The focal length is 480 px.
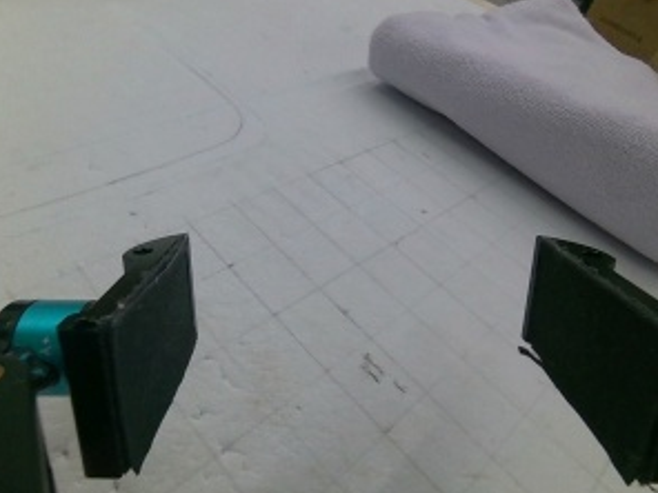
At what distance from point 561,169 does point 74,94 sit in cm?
21.8

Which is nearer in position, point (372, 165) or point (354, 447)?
point (354, 447)

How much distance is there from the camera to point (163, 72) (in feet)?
0.777

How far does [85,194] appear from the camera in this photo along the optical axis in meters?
0.168

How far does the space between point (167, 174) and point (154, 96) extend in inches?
2.27

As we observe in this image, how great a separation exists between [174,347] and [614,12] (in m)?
2.879

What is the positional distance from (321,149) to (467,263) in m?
0.083

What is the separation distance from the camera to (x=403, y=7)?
1.301 ft

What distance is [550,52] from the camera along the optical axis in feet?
0.877

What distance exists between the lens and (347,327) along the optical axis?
0.506 ft

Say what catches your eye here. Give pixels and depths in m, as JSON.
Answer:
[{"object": "towel", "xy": [576, 118], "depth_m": 0.207}]

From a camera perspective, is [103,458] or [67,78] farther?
[67,78]

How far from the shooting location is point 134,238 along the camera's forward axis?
15.9 cm

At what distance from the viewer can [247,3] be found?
0.325 meters

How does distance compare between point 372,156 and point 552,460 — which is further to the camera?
point 372,156

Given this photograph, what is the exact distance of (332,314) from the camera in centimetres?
15.7

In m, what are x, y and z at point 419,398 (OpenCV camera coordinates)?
(0.026, 0.045, 0.143)

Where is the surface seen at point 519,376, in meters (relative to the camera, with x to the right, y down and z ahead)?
(0.061, 0.042, 0.157)
